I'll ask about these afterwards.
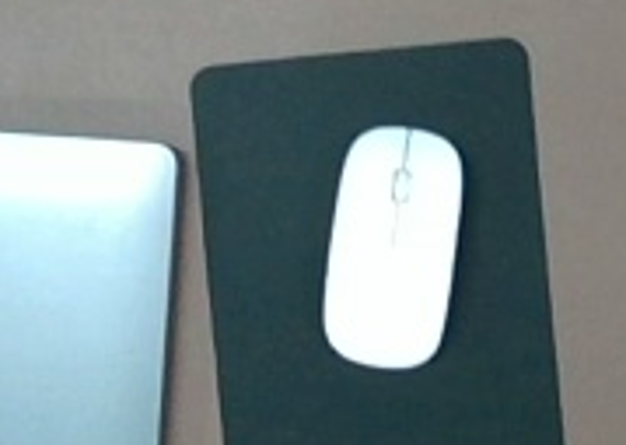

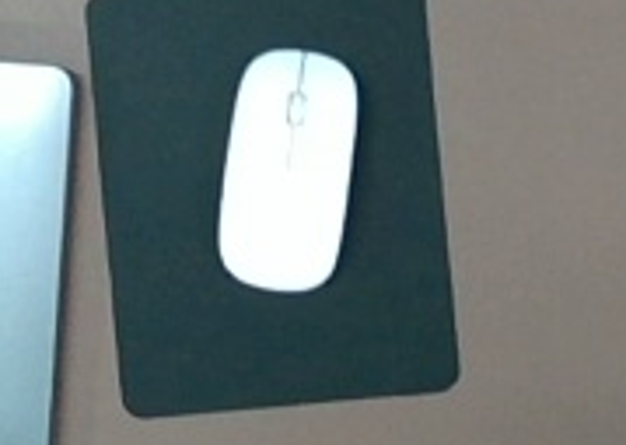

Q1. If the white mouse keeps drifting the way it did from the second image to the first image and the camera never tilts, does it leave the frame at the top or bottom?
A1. Bottom.

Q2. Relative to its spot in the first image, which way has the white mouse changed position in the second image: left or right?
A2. Left.

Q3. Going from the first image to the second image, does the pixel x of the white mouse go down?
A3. Yes.

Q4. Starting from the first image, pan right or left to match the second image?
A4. Right.

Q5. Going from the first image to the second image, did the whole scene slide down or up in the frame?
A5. Up.

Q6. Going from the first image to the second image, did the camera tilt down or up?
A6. Down.

